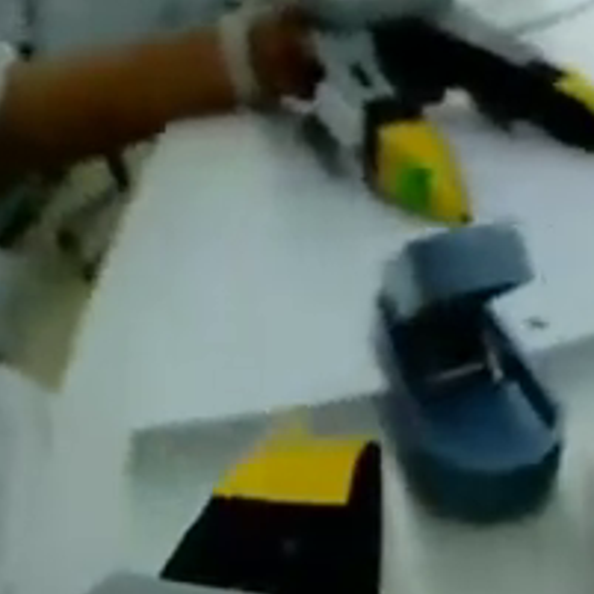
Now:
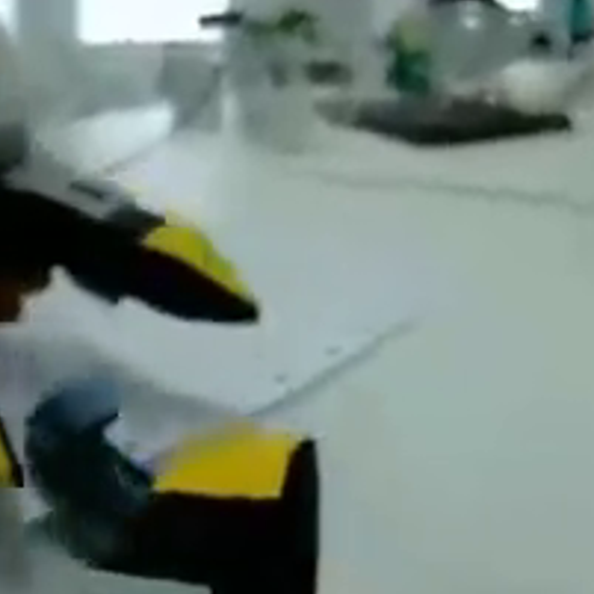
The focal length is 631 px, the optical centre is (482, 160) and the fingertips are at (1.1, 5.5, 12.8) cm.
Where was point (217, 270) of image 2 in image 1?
out of view
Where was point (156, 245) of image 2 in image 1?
[563, 90]
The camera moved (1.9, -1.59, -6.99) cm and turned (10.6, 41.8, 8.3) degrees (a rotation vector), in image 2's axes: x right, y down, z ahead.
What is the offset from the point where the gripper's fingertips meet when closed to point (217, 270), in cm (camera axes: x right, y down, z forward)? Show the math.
Same point in image 1: out of view, so can't triangulate
Depth by eye ~ 19.0 cm
Right of the camera ~ -8.6 cm
Down from the camera ~ 3.6 cm
Offset = (right, down, depth) - fingertips = (-8.6, 3.6, 19.0) - (1.1, 5.5, 12.8) = (-9.7, -1.9, 6.2) cm
If I closed now, would that point be between the fingertips? no
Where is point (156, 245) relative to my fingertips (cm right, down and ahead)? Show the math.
Same point in image 1: (563, 90)
Lens distortion: too large to triangulate
Depth by eye ~ 18.5 cm
Right of the camera ~ -10.7 cm
Down from the camera ~ 2.8 cm
Offset = (right, down, depth) - fingertips = (-10.7, 2.8, 18.5) - (1.1, 5.5, 12.8) = (-11.8, -2.7, 5.7) cm
If I closed now, would that point be between the fingertips? no
